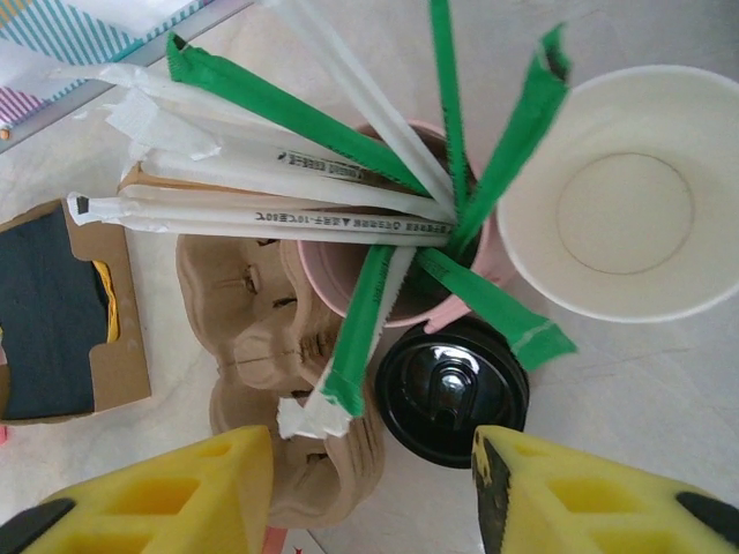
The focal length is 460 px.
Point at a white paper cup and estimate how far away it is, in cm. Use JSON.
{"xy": [629, 191], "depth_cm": 23.1}
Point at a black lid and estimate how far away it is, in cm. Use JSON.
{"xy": [453, 394], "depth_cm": 28.2}
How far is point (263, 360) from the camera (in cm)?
27.9
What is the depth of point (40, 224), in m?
0.46
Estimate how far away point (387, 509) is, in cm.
33.9
